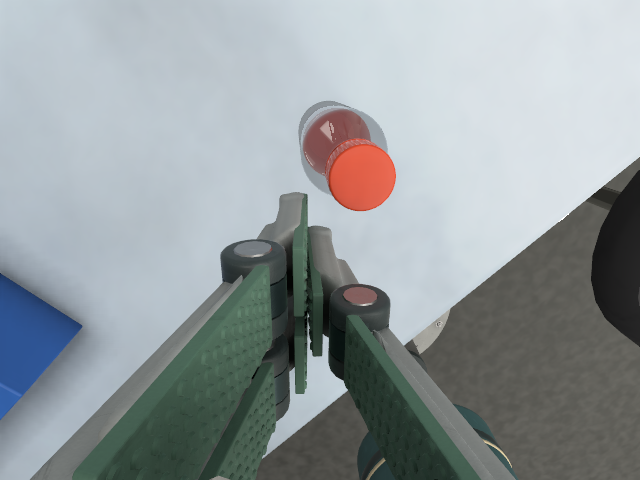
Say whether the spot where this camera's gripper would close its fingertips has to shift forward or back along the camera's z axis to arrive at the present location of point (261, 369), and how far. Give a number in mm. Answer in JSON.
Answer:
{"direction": "back", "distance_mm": 58}

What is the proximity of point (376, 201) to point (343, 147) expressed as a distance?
2.6cm

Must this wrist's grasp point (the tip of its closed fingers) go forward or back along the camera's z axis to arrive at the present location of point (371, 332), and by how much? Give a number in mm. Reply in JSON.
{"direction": "back", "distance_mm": 60}

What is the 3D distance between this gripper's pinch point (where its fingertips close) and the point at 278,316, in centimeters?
5.9

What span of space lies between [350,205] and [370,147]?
0.081 ft

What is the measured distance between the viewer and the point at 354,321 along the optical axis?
0.367ft

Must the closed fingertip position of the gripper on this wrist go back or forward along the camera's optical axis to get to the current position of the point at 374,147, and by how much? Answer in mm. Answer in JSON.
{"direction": "back", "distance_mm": 26}

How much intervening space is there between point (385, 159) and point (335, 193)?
0.079 feet

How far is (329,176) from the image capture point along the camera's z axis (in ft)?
0.500

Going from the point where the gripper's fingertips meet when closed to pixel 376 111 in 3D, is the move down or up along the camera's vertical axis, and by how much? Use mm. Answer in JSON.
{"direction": "up", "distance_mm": 117}

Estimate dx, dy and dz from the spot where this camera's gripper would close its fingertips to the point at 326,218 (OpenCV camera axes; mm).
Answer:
(12, -32, 164)

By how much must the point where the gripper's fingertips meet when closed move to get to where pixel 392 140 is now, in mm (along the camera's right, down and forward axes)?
(67, -96, 141)

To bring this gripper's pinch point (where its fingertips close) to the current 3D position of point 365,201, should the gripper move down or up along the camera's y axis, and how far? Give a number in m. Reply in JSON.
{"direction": "up", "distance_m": 0.029}

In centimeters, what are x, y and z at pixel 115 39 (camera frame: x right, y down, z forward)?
(-14.9, -14.6, 27.6)

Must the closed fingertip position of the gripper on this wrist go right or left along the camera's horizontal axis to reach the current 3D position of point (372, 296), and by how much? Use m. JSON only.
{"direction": "right", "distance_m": 0.023}

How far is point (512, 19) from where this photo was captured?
0.288 m

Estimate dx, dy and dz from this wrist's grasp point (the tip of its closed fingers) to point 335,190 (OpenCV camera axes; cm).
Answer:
(1.2, -3.3, -2.1)

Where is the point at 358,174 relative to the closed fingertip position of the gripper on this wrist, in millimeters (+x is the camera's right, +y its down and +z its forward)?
(22, -39, -23)

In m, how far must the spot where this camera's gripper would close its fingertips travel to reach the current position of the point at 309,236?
0.014

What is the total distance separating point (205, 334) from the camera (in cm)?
7.7
